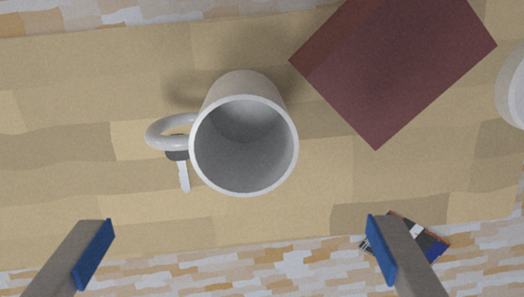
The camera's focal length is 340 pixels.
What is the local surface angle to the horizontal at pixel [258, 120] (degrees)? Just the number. 0
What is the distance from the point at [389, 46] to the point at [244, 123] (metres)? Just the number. 0.138
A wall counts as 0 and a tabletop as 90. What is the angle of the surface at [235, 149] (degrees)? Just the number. 0
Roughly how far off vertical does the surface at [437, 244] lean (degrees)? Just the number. 90
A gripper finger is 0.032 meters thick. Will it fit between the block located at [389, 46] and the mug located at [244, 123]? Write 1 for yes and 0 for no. 0
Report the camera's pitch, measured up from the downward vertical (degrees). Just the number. 22
